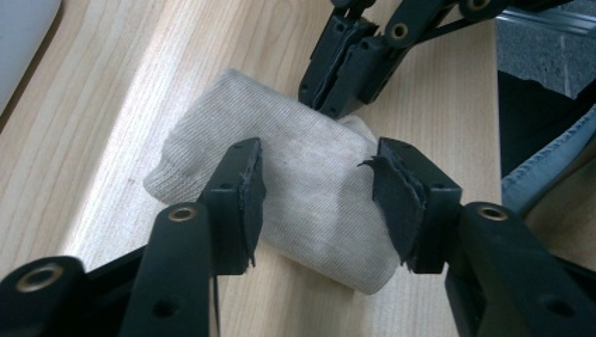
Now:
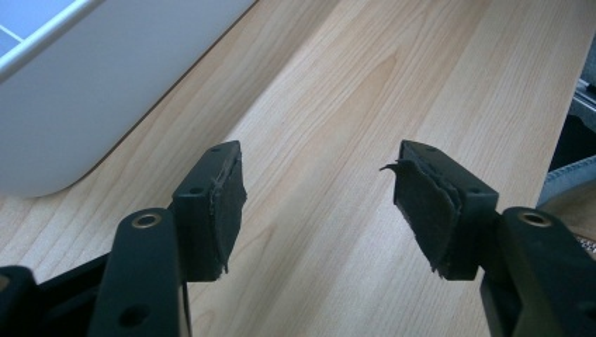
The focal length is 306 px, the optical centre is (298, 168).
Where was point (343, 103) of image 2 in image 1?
hidden
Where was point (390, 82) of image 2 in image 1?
hidden
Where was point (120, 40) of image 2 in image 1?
out of view
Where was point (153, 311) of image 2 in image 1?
on the gripper
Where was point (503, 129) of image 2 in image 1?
hidden
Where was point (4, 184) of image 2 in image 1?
out of view
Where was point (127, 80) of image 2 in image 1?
out of view
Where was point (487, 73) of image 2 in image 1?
hidden
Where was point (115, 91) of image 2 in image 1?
out of view
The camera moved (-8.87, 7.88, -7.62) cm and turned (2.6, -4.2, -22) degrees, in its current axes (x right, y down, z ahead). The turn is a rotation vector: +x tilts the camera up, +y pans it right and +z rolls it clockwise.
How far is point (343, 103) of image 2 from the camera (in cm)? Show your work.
Match in image 1: hidden, so can't triangulate
Depth by eye ≈ 19.1 cm
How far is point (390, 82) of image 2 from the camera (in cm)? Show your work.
Match in image 1: hidden, so can't triangulate
Depth by eye ≈ 20.1 cm
